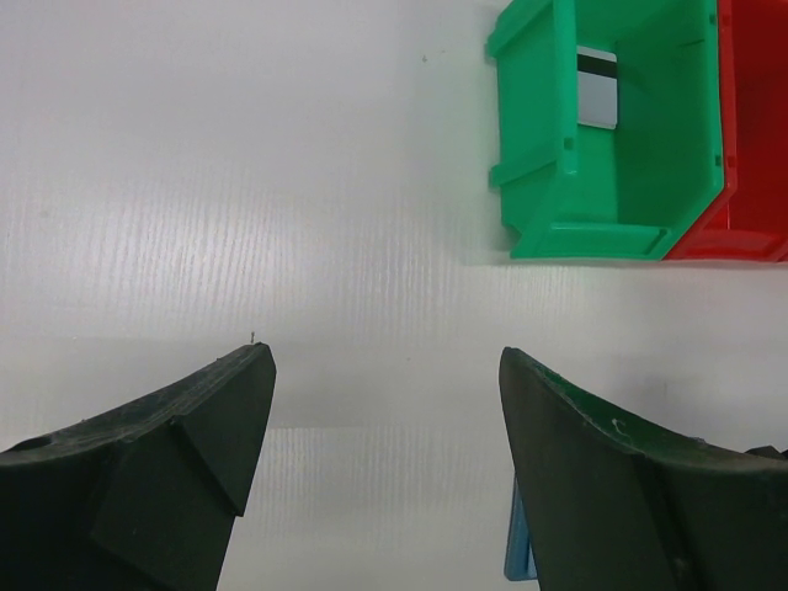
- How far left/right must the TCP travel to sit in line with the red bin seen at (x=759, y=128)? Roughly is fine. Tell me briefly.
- Roughly 0.29 meters to the right.
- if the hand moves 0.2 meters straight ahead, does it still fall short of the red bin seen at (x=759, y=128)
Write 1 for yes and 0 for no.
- 1
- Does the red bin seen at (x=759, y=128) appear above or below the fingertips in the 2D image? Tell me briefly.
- In the 2D image, the red bin seen at (x=759, y=128) is above the fingertips.
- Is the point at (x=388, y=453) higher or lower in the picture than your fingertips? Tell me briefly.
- In the picture, the point at (x=388, y=453) appears lower than the fingertips.
